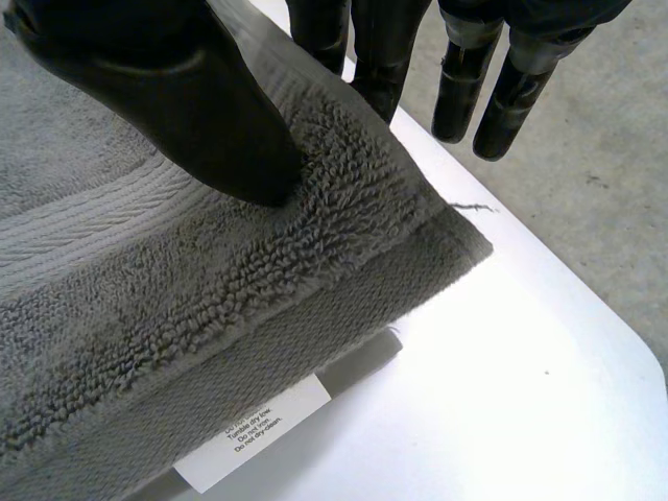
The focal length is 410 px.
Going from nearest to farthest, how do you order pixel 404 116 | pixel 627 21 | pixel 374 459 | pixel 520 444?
1. pixel 374 459
2. pixel 520 444
3. pixel 627 21
4. pixel 404 116

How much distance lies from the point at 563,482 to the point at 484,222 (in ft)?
1.044

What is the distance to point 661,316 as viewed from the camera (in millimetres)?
542

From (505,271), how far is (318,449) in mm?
330

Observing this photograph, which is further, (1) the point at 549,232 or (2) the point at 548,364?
(1) the point at 549,232

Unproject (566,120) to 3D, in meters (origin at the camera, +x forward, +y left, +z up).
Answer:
(0.545, -0.315, 0.169)

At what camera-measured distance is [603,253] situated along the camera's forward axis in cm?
56.1

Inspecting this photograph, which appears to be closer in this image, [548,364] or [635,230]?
[548,364]

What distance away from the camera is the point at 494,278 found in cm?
42.9

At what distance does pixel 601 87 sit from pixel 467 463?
50.0cm

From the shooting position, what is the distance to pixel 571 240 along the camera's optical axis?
58.0cm

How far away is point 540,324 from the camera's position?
1.370 feet

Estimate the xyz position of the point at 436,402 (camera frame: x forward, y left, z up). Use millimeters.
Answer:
(263, -68, -100)

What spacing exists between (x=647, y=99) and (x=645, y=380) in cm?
33.4

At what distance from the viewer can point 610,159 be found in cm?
52.8

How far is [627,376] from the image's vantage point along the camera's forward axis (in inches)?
17.93

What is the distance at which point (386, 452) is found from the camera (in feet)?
0.729
